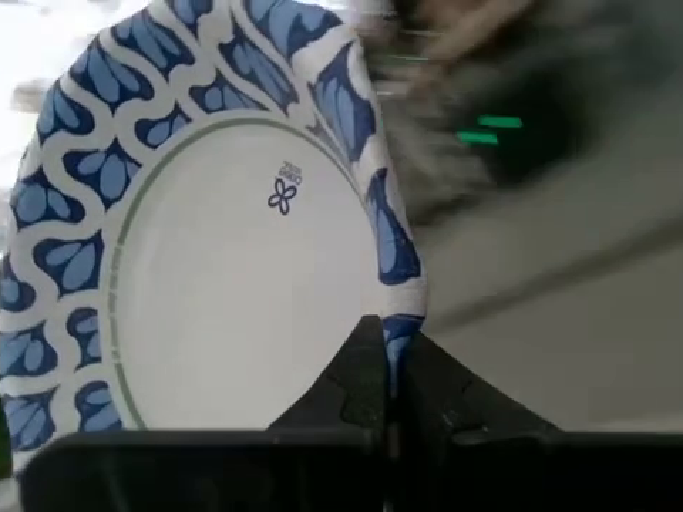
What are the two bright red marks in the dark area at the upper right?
They're green, not red; they look like glowing bars.

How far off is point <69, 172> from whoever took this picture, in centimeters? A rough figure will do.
Depth: 18 cm.

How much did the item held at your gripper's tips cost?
I can't tell its price from the photo.

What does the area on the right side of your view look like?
It is a blurry, greyish-beige plain surface with dark, indistinct shapes toward the top.

